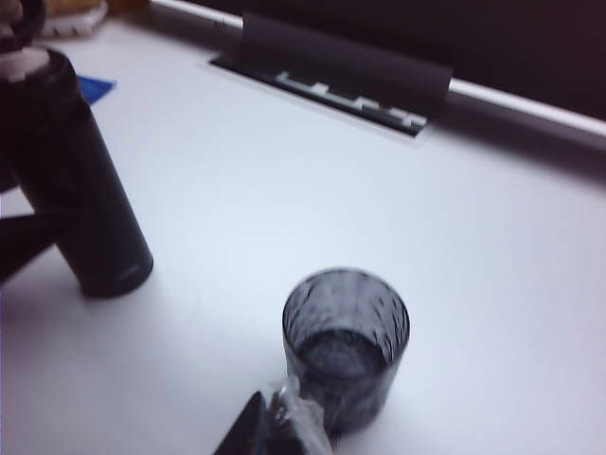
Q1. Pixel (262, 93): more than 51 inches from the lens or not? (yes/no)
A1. No

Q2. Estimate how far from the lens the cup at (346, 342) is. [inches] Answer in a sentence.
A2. The cup at (346, 342) lies at roughly 13.3 inches from the camera.

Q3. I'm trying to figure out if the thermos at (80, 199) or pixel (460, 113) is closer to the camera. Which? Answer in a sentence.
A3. Comparing the thermos at (80, 199) and pixel (460, 113), the smaller distance from the camera belongs to the thermos at (80, 199).

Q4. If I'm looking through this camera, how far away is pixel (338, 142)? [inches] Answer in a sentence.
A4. From the viewpoint of this photo, pixel (338, 142) is 21.8 inches away.

